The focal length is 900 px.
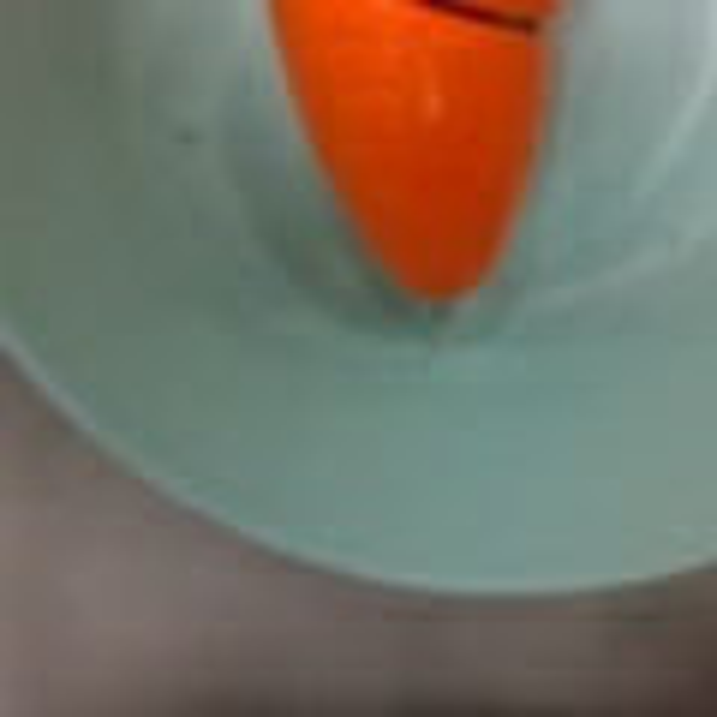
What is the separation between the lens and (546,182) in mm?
137

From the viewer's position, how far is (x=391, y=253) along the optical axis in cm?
12.0

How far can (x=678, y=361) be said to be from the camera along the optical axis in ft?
0.421

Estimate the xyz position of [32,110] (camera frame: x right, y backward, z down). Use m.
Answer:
(-0.041, -0.107, -0.033)

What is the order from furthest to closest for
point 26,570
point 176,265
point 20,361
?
point 26,570
point 176,265
point 20,361

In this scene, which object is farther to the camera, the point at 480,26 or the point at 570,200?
the point at 570,200

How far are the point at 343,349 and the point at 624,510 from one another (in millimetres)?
46

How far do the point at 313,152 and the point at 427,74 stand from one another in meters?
0.021

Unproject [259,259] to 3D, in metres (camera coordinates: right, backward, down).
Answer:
(-0.019, -0.133, -0.019)

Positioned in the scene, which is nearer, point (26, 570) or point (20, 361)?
point (20, 361)

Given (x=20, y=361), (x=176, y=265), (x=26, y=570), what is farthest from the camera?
(x=26, y=570)

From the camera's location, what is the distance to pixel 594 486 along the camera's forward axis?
4.58 inches

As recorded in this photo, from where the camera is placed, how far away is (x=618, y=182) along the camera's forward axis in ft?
0.451

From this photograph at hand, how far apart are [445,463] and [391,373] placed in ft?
0.061

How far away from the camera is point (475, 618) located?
0.544ft

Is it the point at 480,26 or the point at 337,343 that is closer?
the point at 480,26

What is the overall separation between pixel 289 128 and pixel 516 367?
0.048 metres

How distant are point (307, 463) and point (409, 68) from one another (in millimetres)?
48

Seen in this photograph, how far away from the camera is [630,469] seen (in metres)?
0.118

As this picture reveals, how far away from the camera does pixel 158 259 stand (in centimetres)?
11.8

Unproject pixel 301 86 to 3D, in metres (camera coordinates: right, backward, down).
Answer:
(-0.010, -0.109, -0.036)

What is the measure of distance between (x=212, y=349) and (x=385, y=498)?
3.0 cm

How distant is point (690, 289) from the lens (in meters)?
0.134
